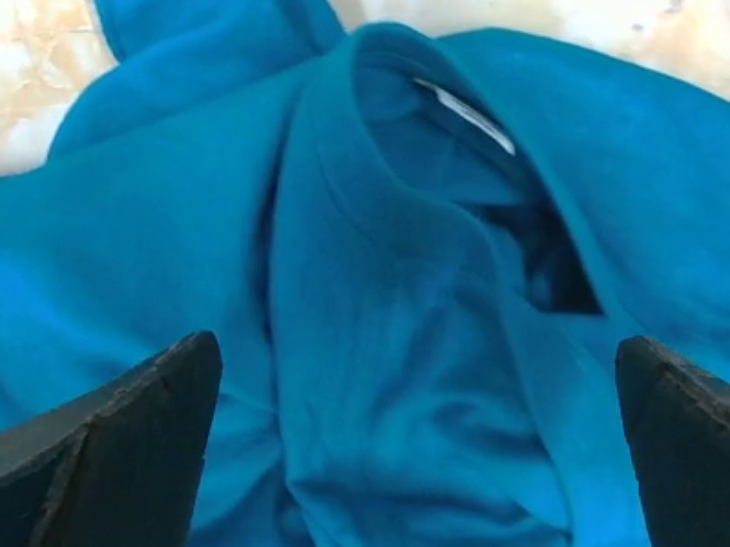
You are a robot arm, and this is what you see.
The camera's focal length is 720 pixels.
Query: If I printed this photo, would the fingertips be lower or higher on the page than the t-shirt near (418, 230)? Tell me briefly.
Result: In the photo, the fingertips appear lower than the t-shirt near (418, 230).
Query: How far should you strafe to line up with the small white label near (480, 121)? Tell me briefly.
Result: From here, 1.7 centimetres to the right.
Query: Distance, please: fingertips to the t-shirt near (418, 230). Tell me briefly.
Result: Around 3.3 centimetres to the t-shirt.
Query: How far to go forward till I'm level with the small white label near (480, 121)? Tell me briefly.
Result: The small white label near (480, 121): 7.5 centimetres.
